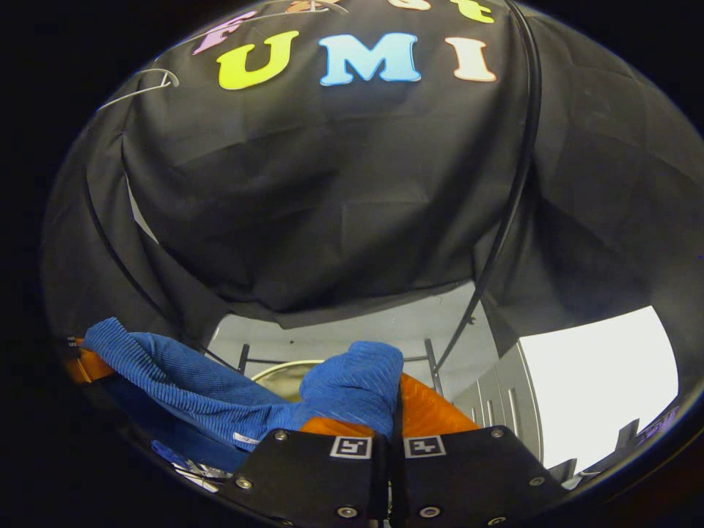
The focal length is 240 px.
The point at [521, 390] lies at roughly 27.0 centimeters from the camera.
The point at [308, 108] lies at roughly 58.7 centimeters from the camera.
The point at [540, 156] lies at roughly 55.8 centimeters from the camera.
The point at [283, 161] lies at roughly 66.4 centimeters from the camera.
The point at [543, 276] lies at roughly 75.8 centimeters from the camera.
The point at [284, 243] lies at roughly 84.0 centimeters from the camera.
